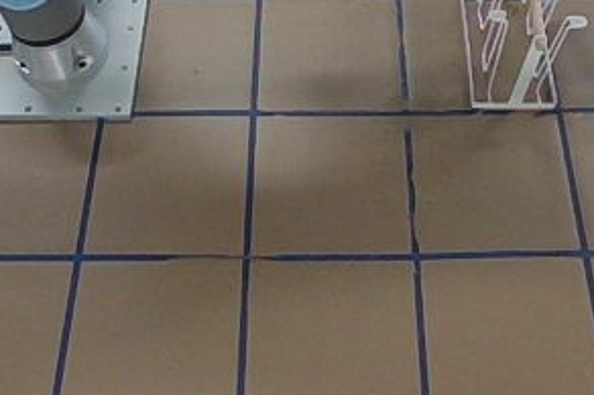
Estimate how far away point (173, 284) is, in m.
1.046
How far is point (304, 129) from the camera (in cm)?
116.4
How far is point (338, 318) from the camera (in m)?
1.021
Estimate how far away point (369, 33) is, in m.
1.260
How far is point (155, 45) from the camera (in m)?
1.254
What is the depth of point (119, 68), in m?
1.212
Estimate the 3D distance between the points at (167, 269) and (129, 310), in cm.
7.5
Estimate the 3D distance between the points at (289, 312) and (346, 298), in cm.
8.0
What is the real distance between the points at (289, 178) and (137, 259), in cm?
24.9
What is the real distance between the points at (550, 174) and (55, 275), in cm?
73.2
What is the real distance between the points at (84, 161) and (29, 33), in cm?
20.4
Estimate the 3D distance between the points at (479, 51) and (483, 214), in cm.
29.0
